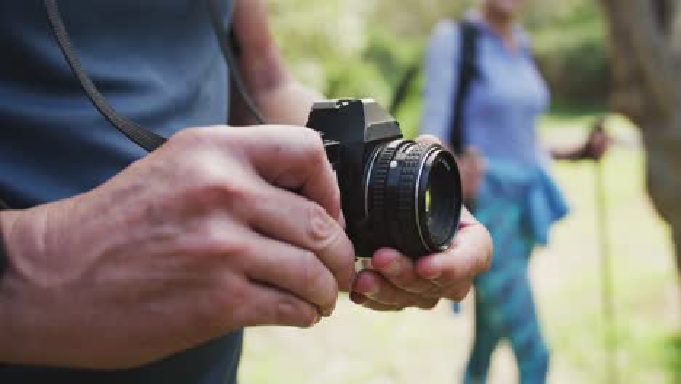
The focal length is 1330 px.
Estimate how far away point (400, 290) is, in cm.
72.7
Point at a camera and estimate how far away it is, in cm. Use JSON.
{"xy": [389, 179], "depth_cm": 71.3}
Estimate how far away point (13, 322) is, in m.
0.575
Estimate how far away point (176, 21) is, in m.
0.793
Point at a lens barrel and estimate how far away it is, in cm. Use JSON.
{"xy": [413, 197], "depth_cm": 70.6}
